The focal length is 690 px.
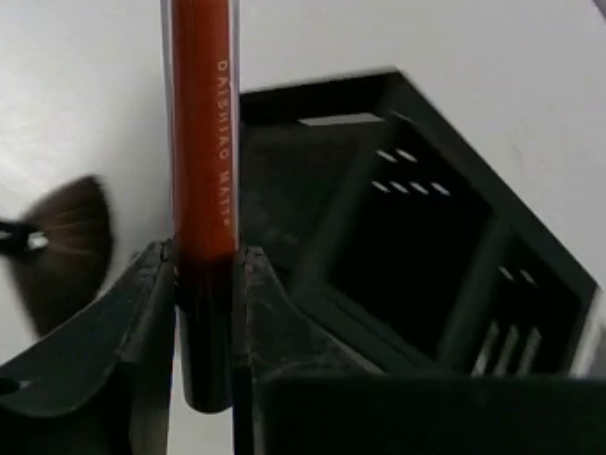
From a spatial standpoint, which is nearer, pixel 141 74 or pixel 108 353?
pixel 108 353

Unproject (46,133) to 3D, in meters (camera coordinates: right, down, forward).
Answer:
(-0.122, -0.045, 0.317)

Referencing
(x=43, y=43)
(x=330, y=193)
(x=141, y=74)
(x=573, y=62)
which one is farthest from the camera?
(x=573, y=62)

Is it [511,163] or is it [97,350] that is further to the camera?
[511,163]

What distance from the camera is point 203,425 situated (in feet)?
1.271

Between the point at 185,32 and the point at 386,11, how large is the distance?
36.3 cm

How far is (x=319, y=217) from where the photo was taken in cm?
27.7

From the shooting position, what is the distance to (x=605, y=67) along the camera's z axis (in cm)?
62.1

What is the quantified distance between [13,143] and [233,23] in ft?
0.744

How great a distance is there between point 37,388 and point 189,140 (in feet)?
0.200

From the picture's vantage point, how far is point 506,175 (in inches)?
21.39

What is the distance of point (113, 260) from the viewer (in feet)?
1.128

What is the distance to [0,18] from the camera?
298 millimetres

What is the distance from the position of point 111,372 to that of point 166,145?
0.289m

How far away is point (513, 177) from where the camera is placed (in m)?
0.548

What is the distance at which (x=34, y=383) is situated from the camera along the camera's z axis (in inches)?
2.92

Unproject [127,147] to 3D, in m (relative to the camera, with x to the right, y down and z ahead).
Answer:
(-0.089, -0.041, 0.344)

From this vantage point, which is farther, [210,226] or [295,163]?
[295,163]

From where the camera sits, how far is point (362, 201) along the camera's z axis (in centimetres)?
27.7

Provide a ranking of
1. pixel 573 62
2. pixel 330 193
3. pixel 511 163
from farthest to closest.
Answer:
pixel 573 62 → pixel 511 163 → pixel 330 193

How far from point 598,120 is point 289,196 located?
41.2 centimetres

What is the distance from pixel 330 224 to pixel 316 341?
17.8 centimetres

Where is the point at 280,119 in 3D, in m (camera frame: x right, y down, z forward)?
(-0.012, -0.057, 0.361)
